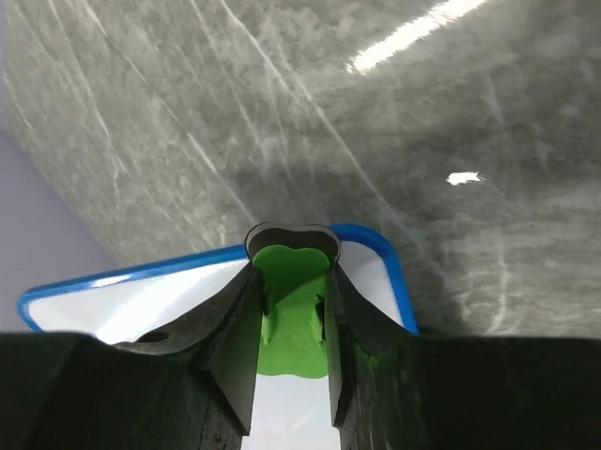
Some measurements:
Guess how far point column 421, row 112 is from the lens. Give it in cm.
13.6 cm from the camera.

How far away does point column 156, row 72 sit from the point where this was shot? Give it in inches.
It's 8.7 in away.

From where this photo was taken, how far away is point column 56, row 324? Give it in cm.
Around 19.7 cm.

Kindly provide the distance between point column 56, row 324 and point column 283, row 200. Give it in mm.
Roughly 141 mm.

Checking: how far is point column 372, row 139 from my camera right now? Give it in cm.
Approximately 15.6 cm.

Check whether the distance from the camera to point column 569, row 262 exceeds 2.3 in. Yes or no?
yes

